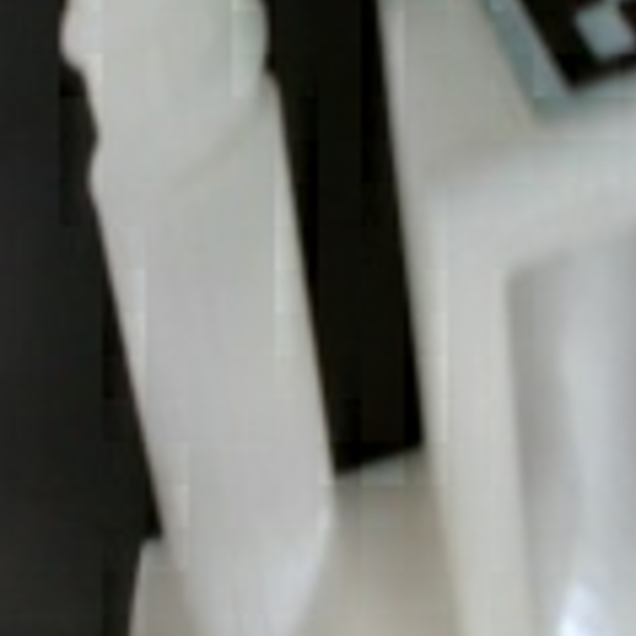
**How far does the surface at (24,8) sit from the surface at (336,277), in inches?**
1.3

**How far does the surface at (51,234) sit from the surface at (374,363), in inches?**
1.3

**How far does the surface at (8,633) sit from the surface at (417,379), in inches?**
2.0

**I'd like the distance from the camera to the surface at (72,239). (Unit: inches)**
3.3

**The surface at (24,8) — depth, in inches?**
3.1

